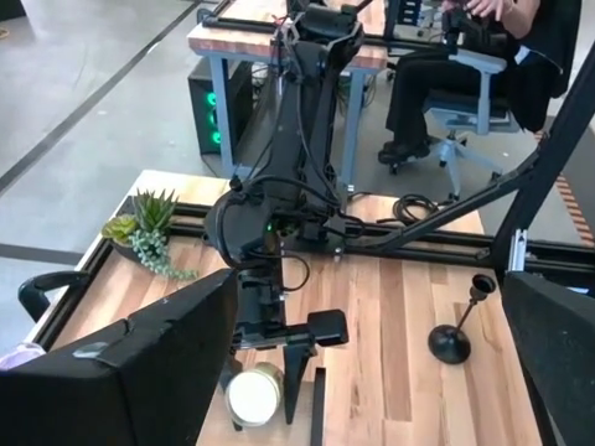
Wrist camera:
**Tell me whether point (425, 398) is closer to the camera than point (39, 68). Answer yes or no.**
yes

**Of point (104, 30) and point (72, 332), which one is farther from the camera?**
point (104, 30)

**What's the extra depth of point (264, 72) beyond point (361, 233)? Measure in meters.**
1.96 meters

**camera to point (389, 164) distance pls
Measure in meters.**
2.37 meters

